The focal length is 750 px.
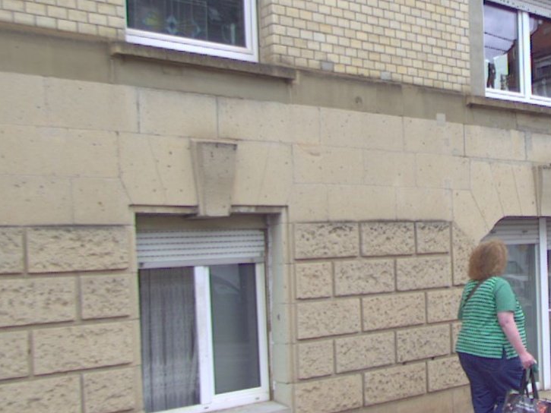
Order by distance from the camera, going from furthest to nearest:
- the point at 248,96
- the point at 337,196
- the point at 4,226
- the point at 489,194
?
the point at 489,194, the point at 337,196, the point at 248,96, the point at 4,226

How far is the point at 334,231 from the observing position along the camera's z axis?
6254mm

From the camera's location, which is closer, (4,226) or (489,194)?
(4,226)

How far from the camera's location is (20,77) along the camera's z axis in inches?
199

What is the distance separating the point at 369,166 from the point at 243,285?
1.45 meters

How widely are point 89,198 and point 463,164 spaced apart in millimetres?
3619

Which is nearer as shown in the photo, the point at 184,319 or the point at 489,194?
the point at 184,319

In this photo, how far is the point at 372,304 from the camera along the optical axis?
6.42 m

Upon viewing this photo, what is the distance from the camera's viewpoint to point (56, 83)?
17.0ft

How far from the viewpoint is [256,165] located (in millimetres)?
5937

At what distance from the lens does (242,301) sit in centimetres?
636

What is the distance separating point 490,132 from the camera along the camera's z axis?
7.42 m

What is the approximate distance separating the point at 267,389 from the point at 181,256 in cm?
131

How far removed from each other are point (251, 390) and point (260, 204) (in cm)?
147

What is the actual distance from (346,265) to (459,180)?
1646 millimetres

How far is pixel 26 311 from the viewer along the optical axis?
4.91 m

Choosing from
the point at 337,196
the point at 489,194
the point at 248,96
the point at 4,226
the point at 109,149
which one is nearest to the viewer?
the point at 4,226

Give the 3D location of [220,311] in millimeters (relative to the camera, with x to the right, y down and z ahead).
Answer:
(-442, 842, 6326)

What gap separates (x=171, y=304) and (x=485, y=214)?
10.5 feet

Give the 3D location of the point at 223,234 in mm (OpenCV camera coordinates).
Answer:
(-392, 222, 6062)

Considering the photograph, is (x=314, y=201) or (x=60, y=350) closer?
(x=60, y=350)

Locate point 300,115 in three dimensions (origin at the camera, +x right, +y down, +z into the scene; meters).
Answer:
(0.22, -0.70, 6.19)

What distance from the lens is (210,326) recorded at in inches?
235
